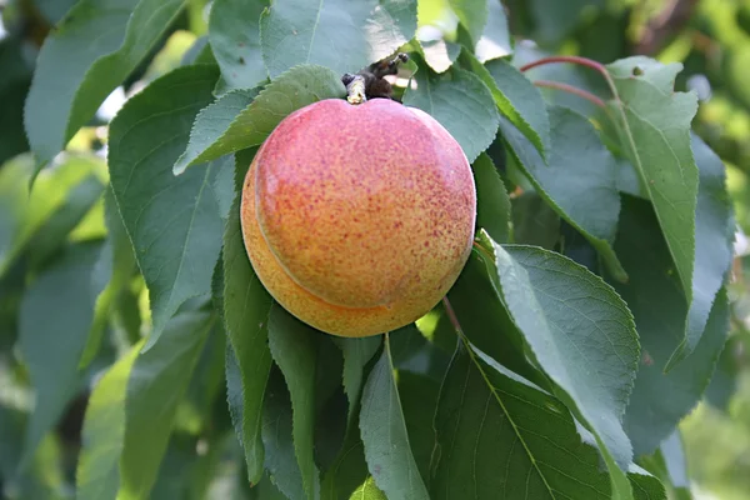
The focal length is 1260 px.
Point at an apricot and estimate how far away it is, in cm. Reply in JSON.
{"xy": [358, 214], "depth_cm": 25.8}
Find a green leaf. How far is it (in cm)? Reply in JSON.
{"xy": [248, 330], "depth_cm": 28.5}
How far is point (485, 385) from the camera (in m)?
0.311
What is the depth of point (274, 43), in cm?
29.6
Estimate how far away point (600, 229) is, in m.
0.343
